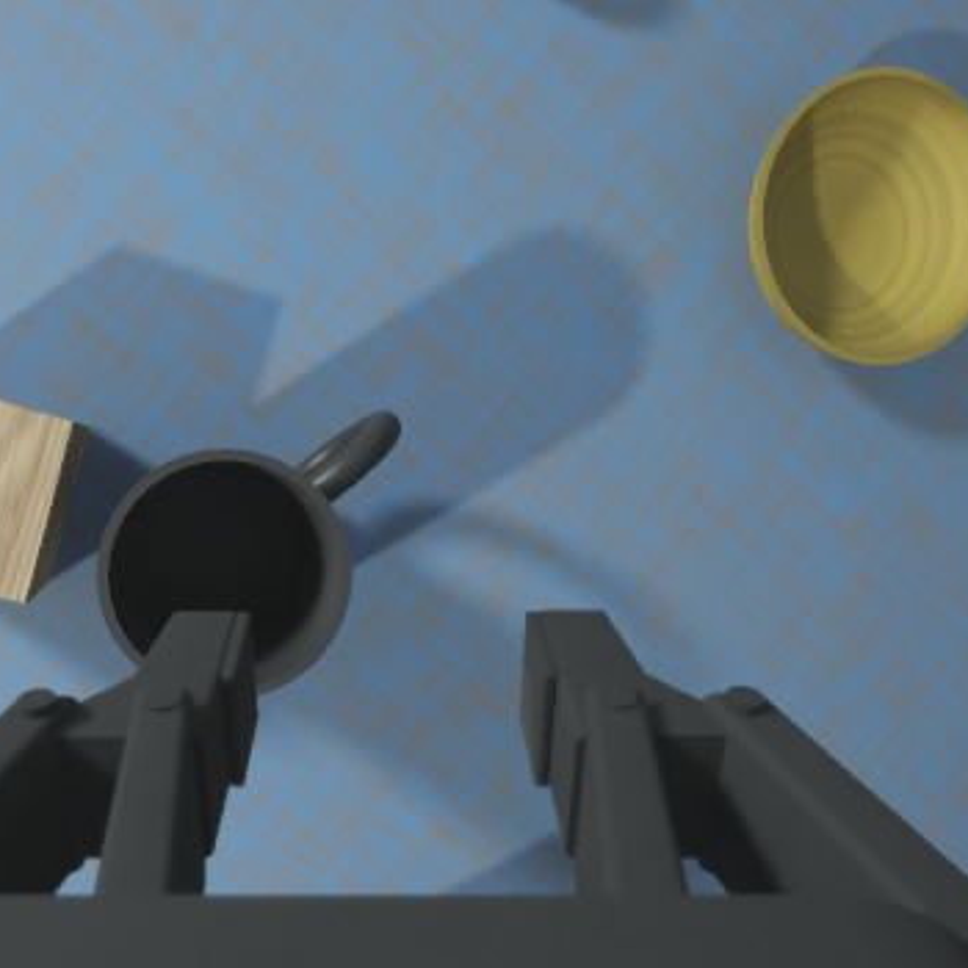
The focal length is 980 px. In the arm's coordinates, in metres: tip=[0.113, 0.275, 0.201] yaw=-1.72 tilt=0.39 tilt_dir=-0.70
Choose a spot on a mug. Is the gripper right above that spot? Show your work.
Mug: at (242, 548)
Where the gripper would land: (263, 543)
Error right in the image: about -0.008 m
Error up in the image: about -0.001 m
Image right, in the arm's axes = (cos(yaw), sin(yaw)) = (cos(-1.72), sin(-1.72)) = (-0.149, -0.989)
Image up, in the arm's axes = (-sin(yaw), cos(yaw)) = (0.989, -0.149)
Move = error right * image right + error up * image up = -0.008 * (-0.149, -0.989) + (-0.001) * (0.989, -0.149) = (0.000, 0.008) m
New position = tip + move = (0.113, 0.275) + (0.000, 0.008) = (0.113, 0.283) m
Distance to move = sqrt(0.000^2 + 0.008^2) = 0.008 m
Lined up (within 0.02 m)? 0.008 < 0.02, so yes
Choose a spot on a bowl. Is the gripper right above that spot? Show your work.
Bowl: at (880, 217)
Where the gripper would land: (263, 543)
Error right in the image: about 0.245 m
Error up in the image: about 0.123 m
Image right, in the arm's axes = (cos(yaw), sin(yaw)) = (cos(-1.72), sin(-1.72)) = (-0.149, -0.989)
Image up, in the arm's axes = (-sin(yaw), cos(yaw)) = (0.989, -0.149)
Move = error right * image right + error up * image up = 0.245 * (-0.149, -0.989) + 0.123 * (0.989, -0.149) = (0.085, -0.261) m
New position = tip + move = (0.113, 0.275) + (0.085, -0.261) = (0.198, 0.014) m
Distance to move = sqrt(0.085^2 + (-0.261)^2) = 0.274 m
Lined up (within 0.02 m)? 0.274 >= 0.02, so no
